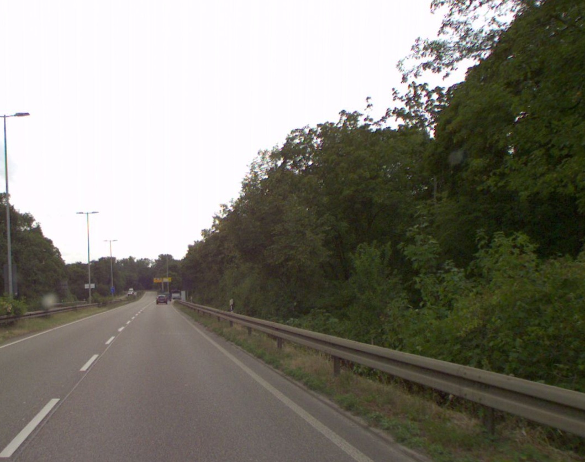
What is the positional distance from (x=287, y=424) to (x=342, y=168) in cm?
2443

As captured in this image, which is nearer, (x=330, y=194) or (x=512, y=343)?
(x=512, y=343)

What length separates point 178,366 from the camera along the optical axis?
11.0m

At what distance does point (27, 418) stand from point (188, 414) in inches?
80.5

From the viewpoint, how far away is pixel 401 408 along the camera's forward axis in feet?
22.2

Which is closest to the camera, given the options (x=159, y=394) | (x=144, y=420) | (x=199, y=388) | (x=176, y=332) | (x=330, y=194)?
(x=144, y=420)

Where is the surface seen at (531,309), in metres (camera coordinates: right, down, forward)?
(3.94, 1.43, 10.87)

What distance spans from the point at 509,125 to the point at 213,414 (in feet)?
19.3

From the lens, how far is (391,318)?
14239 mm

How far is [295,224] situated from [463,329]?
57.1 ft

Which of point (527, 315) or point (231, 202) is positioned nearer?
point (527, 315)

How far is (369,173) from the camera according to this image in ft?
106

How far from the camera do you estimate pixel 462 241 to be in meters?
32.9

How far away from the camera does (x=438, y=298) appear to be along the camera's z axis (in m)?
13.8

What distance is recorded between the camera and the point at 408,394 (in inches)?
336

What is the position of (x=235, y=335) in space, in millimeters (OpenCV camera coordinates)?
(-1923, 3327, 17358)

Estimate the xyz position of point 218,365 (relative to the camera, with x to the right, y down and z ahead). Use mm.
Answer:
(-1627, 2849, 11443)

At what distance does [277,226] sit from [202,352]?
13481 mm

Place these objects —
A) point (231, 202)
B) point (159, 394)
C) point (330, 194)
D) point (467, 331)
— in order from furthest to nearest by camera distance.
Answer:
point (330, 194) → point (231, 202) → point (467, 331) → point (159, 394)

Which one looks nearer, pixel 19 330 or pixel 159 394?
pixel 159 394

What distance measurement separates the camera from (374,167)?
3094 cm

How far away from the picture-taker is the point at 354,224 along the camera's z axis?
107 ft

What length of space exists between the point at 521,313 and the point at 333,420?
469 centimetres
